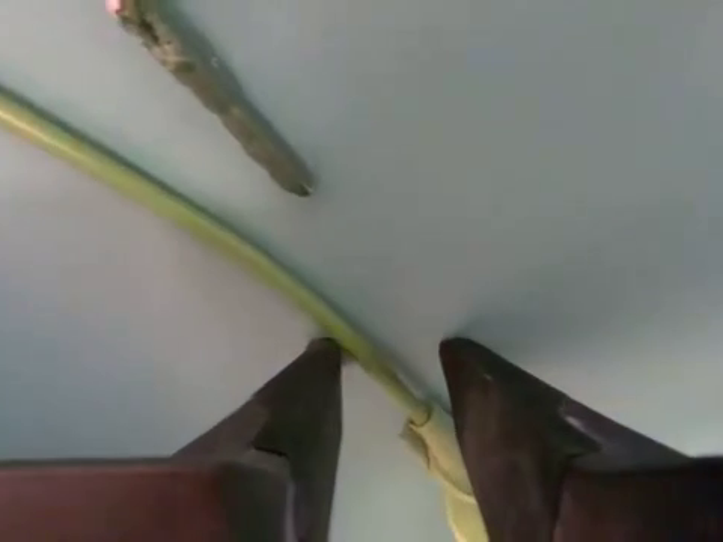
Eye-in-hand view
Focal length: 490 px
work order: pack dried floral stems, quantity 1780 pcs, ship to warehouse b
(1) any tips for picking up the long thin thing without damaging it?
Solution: grip it gently, don't squeeze hard
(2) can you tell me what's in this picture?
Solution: a close-up of a long green stem and a short brownish stick-like piece on a pale grey-blue surface, with two dark gripper fingers at the bottom.
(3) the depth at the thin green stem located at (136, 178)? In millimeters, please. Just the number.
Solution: 75
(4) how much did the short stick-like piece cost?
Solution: i can't tell its price from a photo.
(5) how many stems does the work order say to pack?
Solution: 1780 pcs
